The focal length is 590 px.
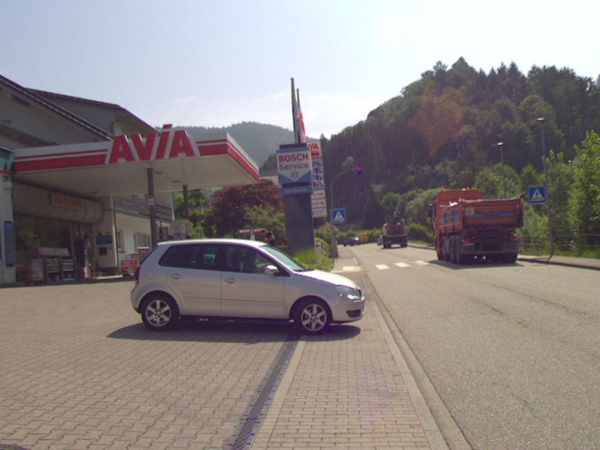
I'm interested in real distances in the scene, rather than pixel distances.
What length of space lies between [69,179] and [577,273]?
61.3 feet

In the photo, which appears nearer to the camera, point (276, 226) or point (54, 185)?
point (54, 185)

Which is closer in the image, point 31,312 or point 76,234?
point 31,312

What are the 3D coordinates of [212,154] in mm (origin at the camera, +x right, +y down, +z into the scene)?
(-3095, -2467, 21387)

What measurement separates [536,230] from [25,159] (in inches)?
1058

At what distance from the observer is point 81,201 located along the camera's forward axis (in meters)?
29.9

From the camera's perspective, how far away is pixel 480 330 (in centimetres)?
897

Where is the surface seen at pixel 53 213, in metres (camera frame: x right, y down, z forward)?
(-10.08, -0.46, 24.89)

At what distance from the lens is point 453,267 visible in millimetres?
24707

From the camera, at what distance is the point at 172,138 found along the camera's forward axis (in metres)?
21.6

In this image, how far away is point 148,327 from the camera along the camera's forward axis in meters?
9.37

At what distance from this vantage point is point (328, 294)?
29.9ft

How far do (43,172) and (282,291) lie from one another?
1580cm

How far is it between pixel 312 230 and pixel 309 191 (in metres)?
1.33

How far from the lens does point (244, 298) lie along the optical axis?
30.3 ft

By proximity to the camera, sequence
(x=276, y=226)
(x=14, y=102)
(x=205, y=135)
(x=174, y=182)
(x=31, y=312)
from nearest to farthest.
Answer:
(x=31, y=312)
(x=205, y=135)
(x=174, y=182)
(x=14, y=102)
(x=276, y=226)

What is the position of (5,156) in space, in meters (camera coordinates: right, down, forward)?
(-10.45, -2.37, 21.69)

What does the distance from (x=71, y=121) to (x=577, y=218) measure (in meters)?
23.8

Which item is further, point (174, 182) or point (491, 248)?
point (174, 182)

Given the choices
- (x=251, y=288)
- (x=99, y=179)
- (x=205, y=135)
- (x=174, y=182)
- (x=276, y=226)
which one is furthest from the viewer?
(x=276, y=226)

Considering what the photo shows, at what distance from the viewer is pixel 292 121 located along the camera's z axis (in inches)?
884

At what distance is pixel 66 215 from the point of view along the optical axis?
85.9 ft

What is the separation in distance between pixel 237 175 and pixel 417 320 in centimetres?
1624
